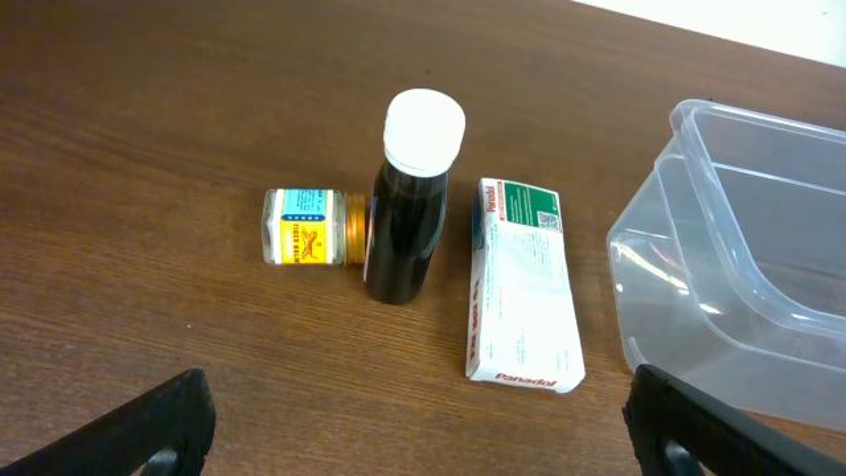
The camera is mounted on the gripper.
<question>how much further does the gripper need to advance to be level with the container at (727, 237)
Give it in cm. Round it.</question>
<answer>9 cm.</answer>
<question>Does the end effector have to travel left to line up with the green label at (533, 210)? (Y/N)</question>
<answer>N.</answer>
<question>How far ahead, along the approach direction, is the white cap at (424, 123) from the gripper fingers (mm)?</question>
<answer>92 mm.</answer>
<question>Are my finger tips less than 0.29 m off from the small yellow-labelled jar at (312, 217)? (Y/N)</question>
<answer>Y.</answer>
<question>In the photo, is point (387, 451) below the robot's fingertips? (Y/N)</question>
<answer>Y.</answer>
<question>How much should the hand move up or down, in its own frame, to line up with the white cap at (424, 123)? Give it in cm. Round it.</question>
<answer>4 cm up.</answer>
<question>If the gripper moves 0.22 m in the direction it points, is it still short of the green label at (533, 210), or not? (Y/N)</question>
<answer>N.</answer>
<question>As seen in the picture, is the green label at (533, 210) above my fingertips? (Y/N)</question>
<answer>Y.</answer>
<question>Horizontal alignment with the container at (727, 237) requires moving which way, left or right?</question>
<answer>Right.</answer>
